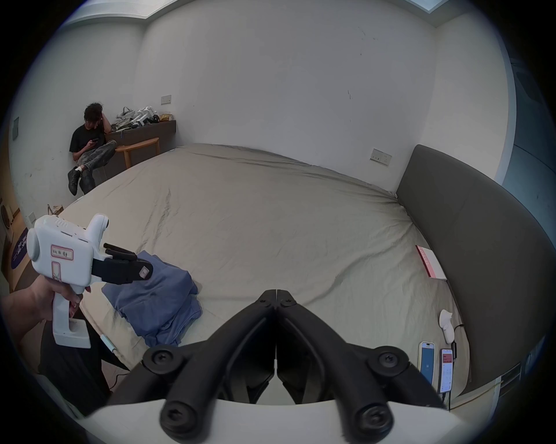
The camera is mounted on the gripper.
<question>Which is closer to where the photo was taken from, the spot at [342, 115] or the spot at [388, 267]?</question>
<answer>the spot at [388, 267]</answer>
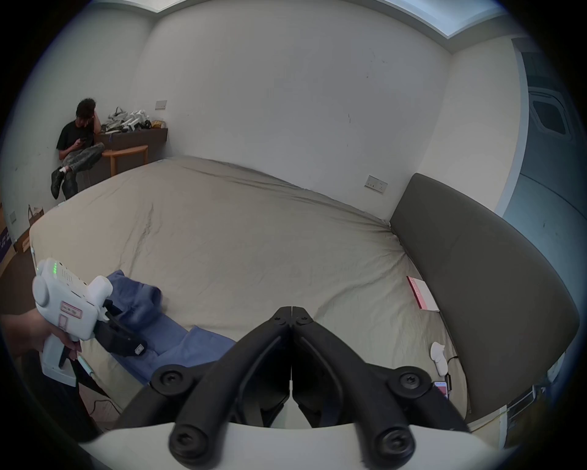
<question>Which is closer to where the photo was taken from, the spot at [175, 202] or the spot at [205, 122]?</question>
<answer>the spot at [175, 202]</answer>
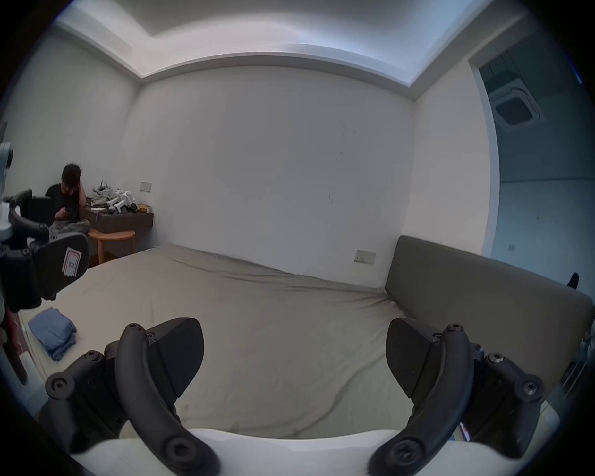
<question>Which is closer to where the photo was taken from, the spot at [368, 374] or the spot at [173, 201]?</question>
<answer>the spot at [368, 374]</answer>
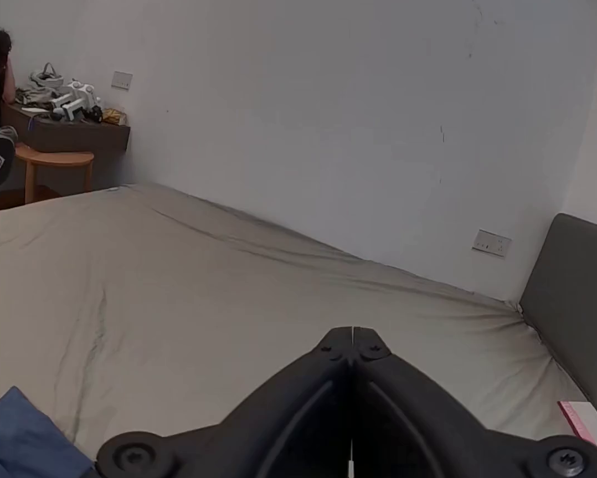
<question>Which is closer to where the photo was taken from, the spot at [79, 232] or the spot at [462, 394]?</question>
<answer>the spot at [462, 394]</answer>
